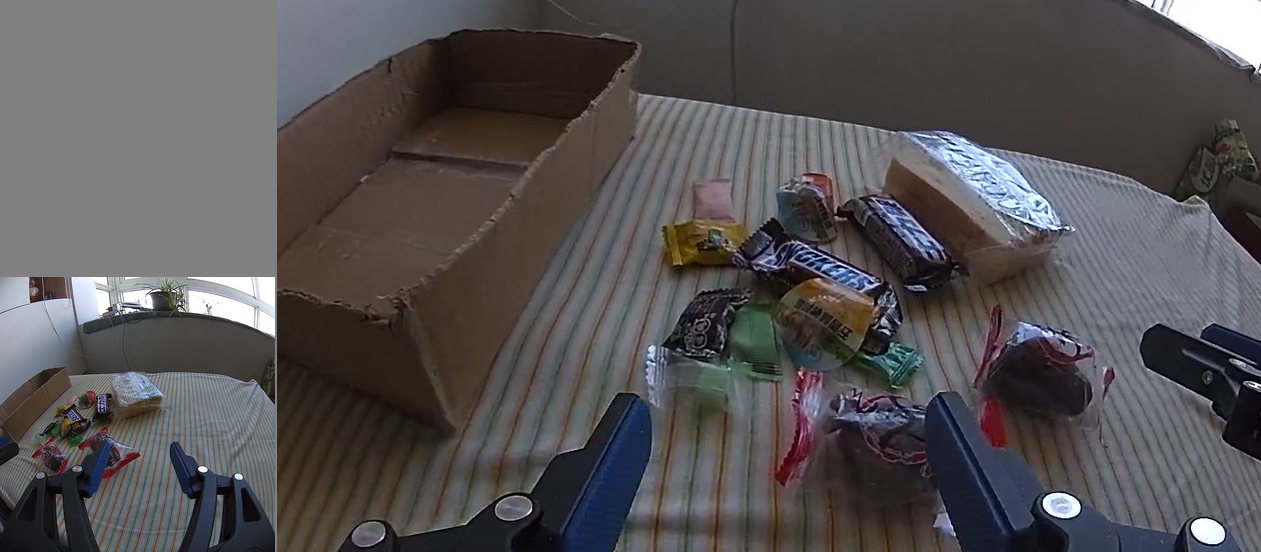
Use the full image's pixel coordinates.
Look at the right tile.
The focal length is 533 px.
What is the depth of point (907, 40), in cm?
69.3
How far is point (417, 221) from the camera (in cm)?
22.9
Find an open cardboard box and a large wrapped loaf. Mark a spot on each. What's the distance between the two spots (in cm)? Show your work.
Open cardboard box: at (392, 200), depth ≈ 23.8 cm
Large wrapped loaf: at (975, 205), depth ≈ 27.9 cm
Difference in the image plane ≈ 32.5 cm
Depth difference = 27.9 - 23.8 = 4.1 cm
Distance = √(difference in the image plane² + depth difference²) = √(32.5² + 4.1²) = 32.8 cm
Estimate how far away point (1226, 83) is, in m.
0.712
